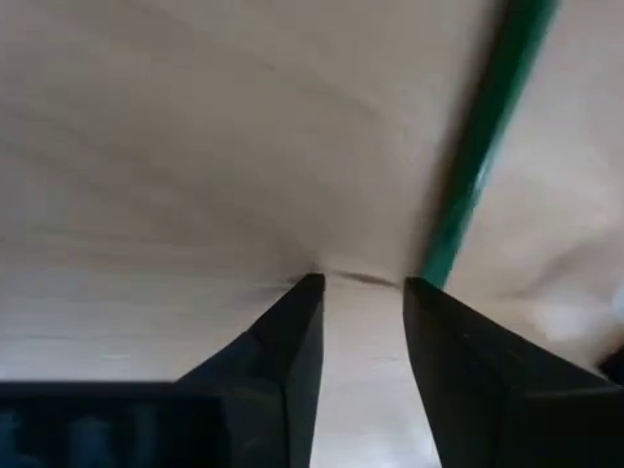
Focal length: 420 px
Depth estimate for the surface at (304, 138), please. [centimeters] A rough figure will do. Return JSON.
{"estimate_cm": 8}

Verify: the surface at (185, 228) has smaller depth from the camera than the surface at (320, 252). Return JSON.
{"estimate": true}

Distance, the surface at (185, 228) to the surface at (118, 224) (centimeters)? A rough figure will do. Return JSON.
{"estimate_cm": 1}

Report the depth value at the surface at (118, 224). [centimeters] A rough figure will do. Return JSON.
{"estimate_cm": 7}

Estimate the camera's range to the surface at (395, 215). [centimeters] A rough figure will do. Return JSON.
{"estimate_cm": 10}

